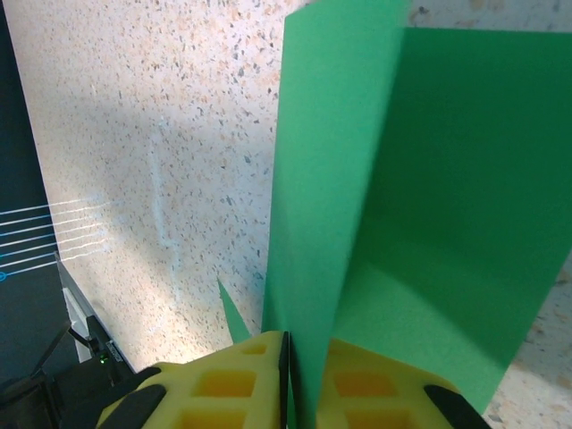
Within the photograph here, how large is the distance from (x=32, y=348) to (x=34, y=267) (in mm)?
173

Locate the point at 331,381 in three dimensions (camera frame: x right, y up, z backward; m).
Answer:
(0.008, -0.030, -0.065)

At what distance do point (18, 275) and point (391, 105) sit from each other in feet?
2.424

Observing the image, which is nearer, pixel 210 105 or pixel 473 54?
pixel 473 54

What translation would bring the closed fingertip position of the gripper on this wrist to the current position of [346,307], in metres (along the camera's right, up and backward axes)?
(0.017, 0.008, -0.014)

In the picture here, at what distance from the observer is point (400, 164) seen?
0.087 metres

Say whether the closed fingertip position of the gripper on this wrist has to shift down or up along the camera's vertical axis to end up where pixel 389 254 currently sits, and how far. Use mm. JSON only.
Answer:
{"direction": "up", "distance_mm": 25}

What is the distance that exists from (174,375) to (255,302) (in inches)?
4.25

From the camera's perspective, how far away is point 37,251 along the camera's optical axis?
0.618 meters

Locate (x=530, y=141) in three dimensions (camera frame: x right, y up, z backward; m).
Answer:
(0.050, 0.016, -0.072)

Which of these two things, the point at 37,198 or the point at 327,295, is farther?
the point at 37,198

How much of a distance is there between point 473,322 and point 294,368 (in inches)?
1.84

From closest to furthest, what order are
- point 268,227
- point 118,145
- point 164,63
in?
1. point 268,227
2. point 164,63
3. point 118,145

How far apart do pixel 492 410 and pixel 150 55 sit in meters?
0.220

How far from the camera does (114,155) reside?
0.906 ft

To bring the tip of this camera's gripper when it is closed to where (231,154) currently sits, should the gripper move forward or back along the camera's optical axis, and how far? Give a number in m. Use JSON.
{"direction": "forward", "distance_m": 0.066}

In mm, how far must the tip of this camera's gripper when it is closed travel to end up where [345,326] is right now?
23

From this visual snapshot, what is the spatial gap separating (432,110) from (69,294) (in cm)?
71.7

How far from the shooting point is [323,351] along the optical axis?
6.2 cm

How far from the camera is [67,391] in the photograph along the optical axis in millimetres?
388

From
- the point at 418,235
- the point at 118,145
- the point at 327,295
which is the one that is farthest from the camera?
the point at 118,145

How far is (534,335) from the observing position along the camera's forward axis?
0.275 ft

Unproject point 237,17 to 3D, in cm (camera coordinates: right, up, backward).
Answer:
(-1.9, 7.8, -13.5)

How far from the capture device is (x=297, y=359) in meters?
0.078

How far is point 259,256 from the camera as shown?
16.0 centimetres

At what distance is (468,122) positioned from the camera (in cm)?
7.7

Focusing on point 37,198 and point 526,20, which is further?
point 37,198
